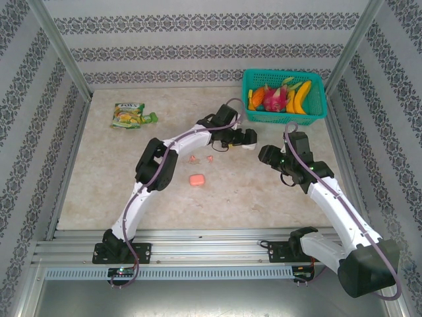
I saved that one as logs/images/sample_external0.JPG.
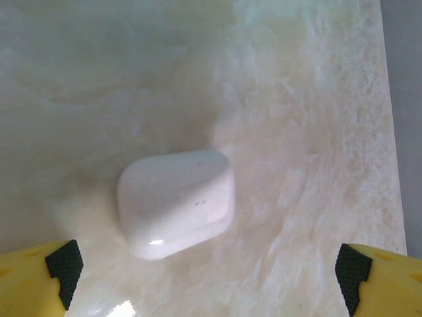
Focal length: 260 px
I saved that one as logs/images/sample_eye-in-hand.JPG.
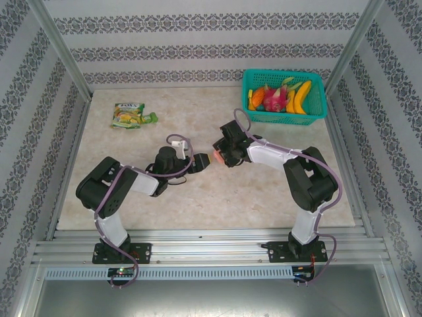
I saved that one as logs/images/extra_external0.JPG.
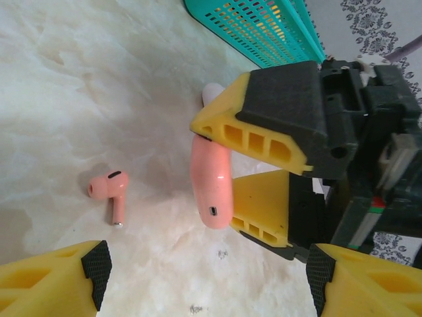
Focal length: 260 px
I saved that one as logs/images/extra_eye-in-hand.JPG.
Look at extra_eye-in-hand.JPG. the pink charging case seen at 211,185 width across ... 0.021 metres.
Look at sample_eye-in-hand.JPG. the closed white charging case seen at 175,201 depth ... 0.109 metres.
